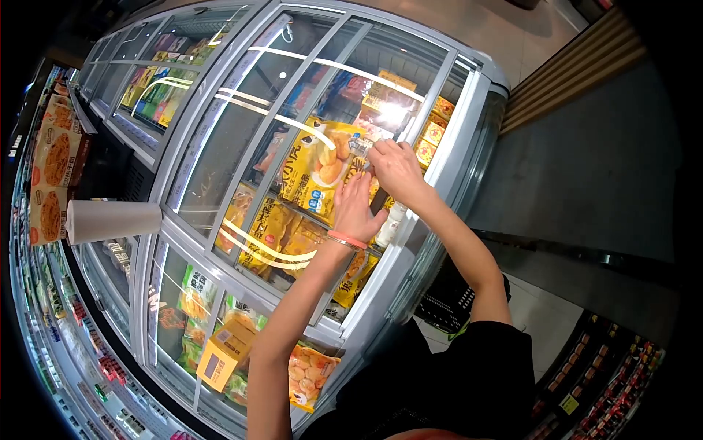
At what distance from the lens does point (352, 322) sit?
0.468 meters

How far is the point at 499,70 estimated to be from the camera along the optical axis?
42.3 cm

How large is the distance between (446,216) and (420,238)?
0.359ft

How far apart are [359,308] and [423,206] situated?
0.270 meters

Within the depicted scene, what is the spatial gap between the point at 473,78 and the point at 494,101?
22.6 cm

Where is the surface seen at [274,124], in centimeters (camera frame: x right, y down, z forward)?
(-29.0, -37.8, 80.9)

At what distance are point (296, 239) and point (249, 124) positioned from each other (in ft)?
1.568

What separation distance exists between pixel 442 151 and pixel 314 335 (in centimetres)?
49.0

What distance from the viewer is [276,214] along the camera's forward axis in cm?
77.6

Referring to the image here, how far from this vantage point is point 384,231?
75.1cm

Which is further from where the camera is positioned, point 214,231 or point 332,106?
point 332,106

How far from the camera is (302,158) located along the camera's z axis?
71.8 cm

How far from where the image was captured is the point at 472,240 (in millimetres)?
326

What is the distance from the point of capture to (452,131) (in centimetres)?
43.6

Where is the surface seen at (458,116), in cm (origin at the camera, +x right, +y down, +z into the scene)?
(25.3, -23.4, 43.0)

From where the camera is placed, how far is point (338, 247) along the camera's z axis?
13.71 inches

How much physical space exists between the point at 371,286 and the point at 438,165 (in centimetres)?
29.3

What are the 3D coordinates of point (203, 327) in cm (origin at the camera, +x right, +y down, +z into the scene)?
(-58.3, 43.8, 69.9)

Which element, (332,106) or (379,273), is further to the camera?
(332,106)

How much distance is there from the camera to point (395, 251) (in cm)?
45.0
